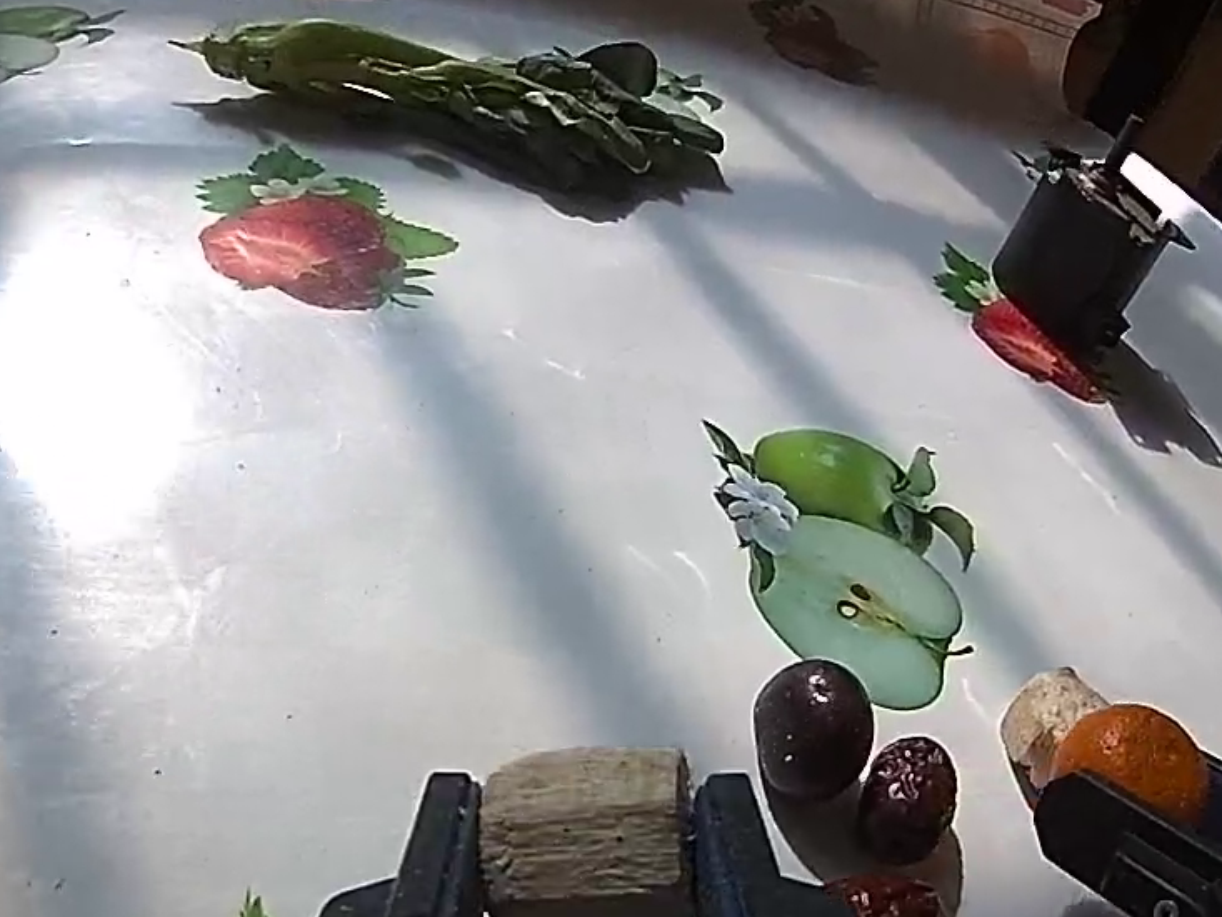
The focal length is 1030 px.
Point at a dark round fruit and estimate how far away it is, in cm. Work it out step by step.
Position in the image: (811, 717)
Opposite edges: (813, 661), (813, 799)
Size in pixels = 799 - 661 = 138 px
Real size ≈ 2.6 cm
Distance = focal length × real size / size in pixels = 1030 × 2.6 / 138 = 19.4 cm
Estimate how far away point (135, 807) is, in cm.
15.7
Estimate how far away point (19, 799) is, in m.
0.15
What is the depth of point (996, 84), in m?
0.57
